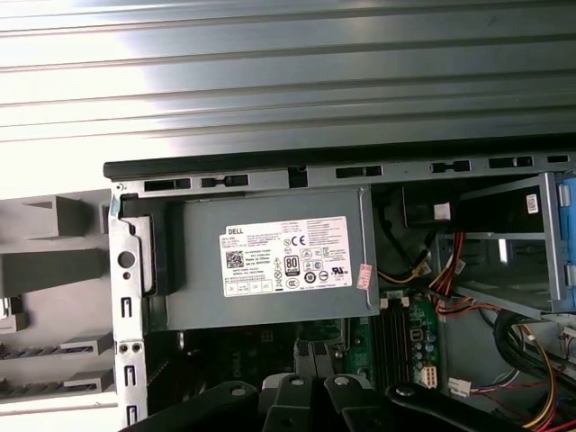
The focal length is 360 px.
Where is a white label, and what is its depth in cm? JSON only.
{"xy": [289, 256], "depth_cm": 21.5}
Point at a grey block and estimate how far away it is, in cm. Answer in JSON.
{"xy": [27, 272], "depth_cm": 25.2}
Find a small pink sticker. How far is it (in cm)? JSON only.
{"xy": [364, 274], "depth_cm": 21.5}
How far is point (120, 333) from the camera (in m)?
0.197
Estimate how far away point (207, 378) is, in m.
0.344
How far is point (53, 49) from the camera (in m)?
0.379
